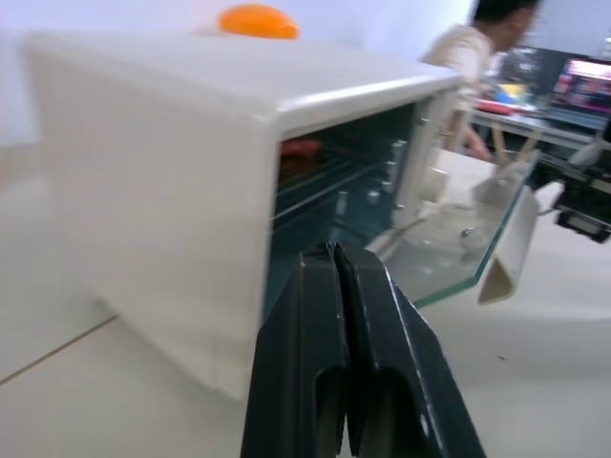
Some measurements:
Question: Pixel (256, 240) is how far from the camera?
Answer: about 15.1cm

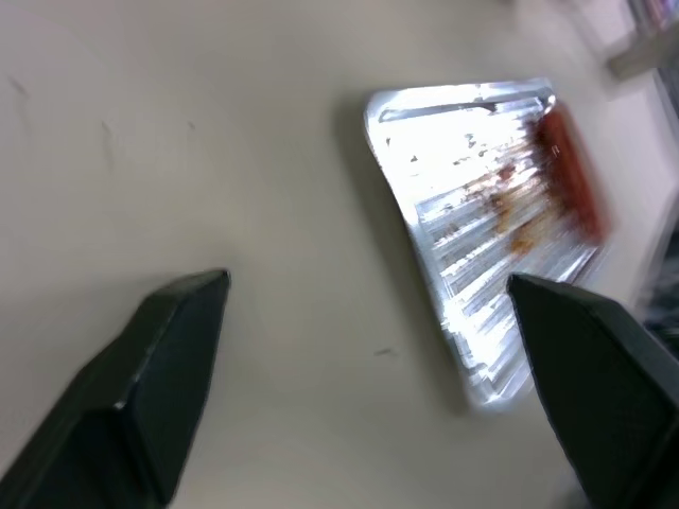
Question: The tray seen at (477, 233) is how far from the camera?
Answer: about 18.4cm

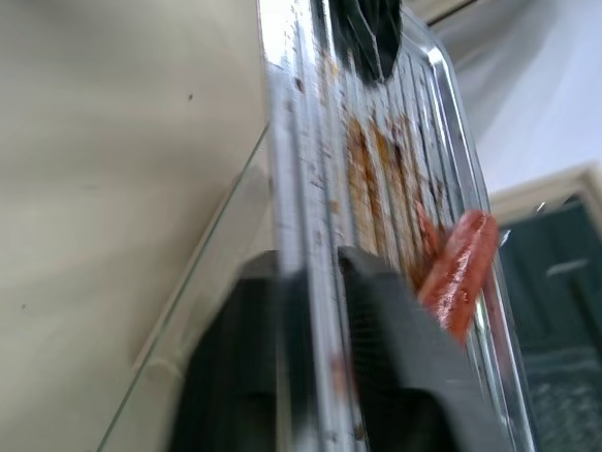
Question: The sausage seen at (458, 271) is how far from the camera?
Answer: about 14.1cm

